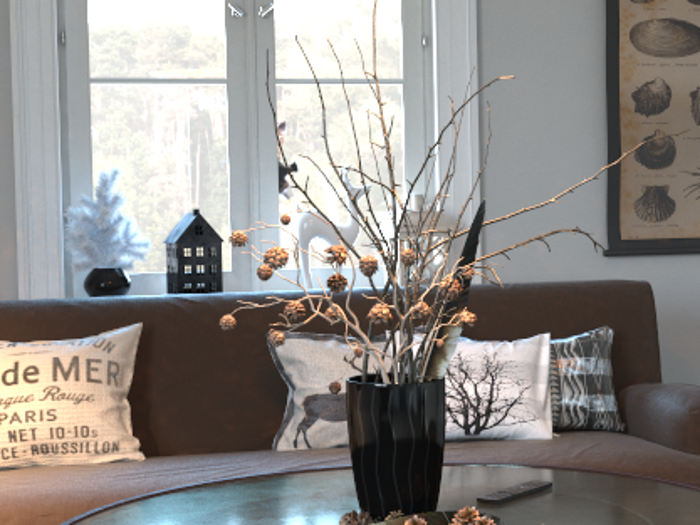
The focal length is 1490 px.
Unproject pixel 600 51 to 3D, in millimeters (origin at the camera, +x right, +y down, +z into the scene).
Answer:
(829, -702, 4881)

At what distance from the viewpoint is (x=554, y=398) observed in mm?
4011

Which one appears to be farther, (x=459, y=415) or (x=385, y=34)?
(x=385, y=34)

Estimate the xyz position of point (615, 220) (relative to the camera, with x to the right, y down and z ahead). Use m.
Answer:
(0.88, -0.14, 4.89)

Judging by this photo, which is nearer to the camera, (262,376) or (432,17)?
(262,376)

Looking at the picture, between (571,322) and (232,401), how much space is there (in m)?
0.99

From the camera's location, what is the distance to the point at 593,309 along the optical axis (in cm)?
427

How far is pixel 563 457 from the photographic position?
11.9 feet

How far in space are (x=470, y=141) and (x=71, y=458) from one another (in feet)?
5.62

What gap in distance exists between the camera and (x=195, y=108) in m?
4.71

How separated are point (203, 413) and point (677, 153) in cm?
188

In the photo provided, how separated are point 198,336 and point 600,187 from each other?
1556 millimetres

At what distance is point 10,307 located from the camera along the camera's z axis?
4.03m

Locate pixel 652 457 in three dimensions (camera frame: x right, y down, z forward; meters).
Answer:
(0.75, 0.48, 3.65)

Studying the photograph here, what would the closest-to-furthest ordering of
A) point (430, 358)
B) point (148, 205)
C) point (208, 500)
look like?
point (430, 358), point (208, 500), point (148, 205)

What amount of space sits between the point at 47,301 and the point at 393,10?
151cm

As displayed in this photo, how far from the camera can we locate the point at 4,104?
4565 millimetres

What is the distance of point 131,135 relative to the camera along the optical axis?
15.3ft

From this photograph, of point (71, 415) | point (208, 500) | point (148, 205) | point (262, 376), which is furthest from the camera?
point (148, 205)

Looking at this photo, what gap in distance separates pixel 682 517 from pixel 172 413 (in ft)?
5.67

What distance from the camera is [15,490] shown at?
3435mm

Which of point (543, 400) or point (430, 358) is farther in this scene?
point (543, 400)

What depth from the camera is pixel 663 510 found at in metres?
2.73
